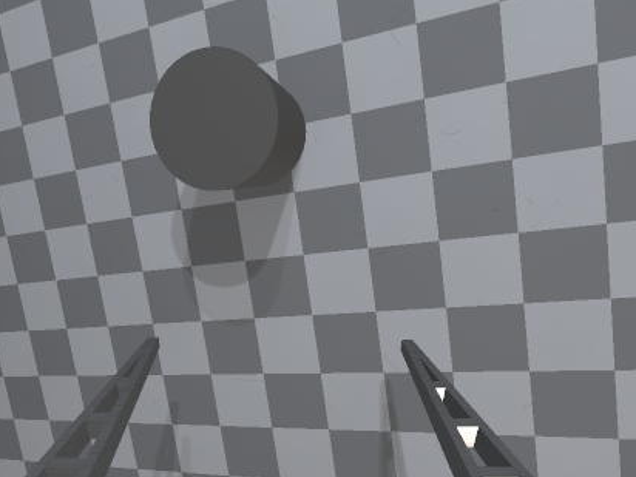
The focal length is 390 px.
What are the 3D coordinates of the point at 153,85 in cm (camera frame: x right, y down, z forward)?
(-8.2, -7.6, 18.4)

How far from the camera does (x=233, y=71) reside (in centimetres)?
12.8

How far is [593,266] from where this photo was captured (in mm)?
170

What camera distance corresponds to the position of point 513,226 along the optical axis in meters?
0.171

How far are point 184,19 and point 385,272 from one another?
0.151m

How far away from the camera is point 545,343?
0.580 feet

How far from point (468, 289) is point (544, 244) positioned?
0.033m

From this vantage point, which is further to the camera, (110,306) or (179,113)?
(110,306)

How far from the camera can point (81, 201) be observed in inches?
7.88

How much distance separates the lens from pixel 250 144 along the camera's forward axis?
13.1 cm

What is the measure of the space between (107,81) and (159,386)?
0.550 feet

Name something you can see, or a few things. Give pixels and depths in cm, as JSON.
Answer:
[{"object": "cylinder", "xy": [224, 122], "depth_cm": 13.1}]

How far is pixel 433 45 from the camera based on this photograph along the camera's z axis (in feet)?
0.541

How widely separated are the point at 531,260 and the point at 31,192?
0.837ft

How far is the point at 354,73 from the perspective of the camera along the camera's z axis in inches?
6.71

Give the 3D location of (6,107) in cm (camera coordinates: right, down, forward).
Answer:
(-17.6, -7.4, 19.8)
